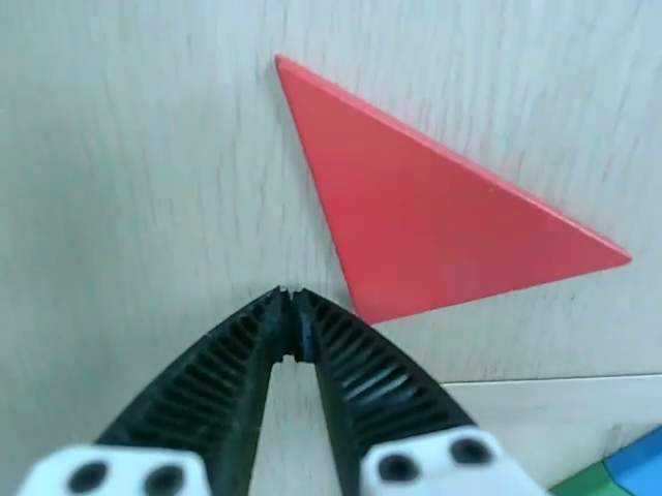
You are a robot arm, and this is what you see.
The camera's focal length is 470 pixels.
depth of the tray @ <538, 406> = 15.0 cm.
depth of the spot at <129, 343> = 14.2 cm.
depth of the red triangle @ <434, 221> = 11.8 cm.
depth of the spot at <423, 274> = 12.4 cm.
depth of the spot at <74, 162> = 11.5 cm.
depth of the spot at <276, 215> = 12.2 cm.
